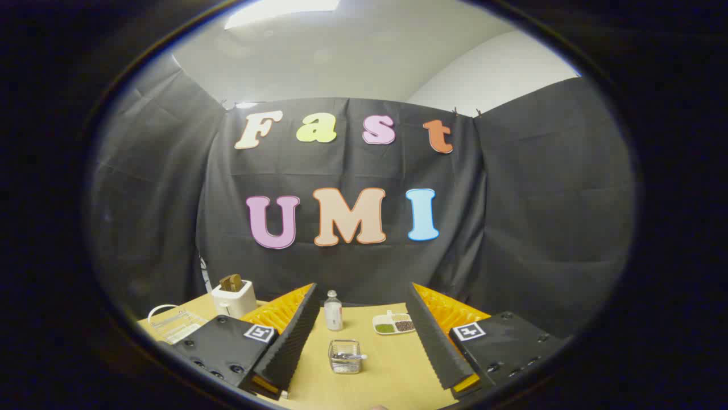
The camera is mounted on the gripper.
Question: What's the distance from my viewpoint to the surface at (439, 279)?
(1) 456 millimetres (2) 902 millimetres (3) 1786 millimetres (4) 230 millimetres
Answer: (2) 902 millimetres

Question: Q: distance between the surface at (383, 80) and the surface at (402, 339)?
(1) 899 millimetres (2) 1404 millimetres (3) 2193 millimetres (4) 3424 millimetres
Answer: (4) 3424 millimetres

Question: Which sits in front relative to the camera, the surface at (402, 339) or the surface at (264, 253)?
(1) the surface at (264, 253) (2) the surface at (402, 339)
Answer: (2) the surface at (402, 339)

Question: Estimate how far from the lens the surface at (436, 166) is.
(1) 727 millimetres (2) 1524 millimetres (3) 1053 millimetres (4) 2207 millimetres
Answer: (3) 1053 millimetres

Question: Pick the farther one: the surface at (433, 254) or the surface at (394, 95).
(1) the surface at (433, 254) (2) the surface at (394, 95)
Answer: (2) the surface at (394, 95)

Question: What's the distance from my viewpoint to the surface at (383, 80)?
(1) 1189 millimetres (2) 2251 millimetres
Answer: (2) 2251 millimetres

